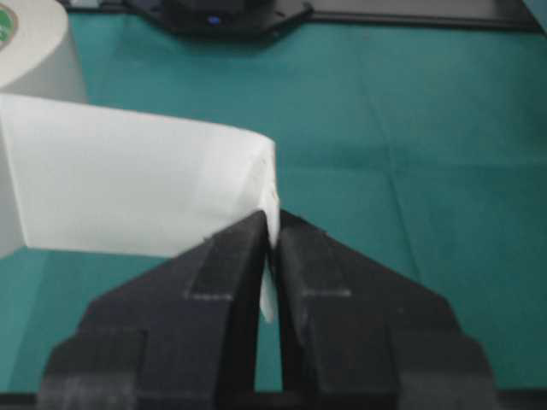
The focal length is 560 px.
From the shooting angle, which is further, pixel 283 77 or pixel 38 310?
pixel 283 77

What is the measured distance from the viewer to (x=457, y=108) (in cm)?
51.5

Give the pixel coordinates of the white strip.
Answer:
(127, 192)

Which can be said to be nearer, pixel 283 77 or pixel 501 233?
pixel 501 233

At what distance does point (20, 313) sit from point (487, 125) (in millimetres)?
408

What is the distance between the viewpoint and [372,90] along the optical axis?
52.9cm

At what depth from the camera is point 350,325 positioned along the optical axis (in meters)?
0.078

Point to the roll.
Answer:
(34, 48)

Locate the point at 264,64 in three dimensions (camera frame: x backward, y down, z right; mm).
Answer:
(-550, -147, -5)

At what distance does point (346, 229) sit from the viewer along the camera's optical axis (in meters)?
0.399

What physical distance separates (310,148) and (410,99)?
0.413ft

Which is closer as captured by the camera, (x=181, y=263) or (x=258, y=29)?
(x=181, y=263)

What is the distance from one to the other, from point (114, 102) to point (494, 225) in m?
0.331

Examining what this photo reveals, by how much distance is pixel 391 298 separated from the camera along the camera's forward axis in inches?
3.44

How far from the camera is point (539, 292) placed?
1.202 ft

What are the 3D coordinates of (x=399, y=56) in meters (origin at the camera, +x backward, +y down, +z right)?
(-0.576, -0.162, 0.134)

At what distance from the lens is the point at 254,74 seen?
1.756 ft

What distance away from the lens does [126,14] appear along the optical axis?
0.602 metres

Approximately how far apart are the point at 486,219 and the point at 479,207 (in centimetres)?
1.4
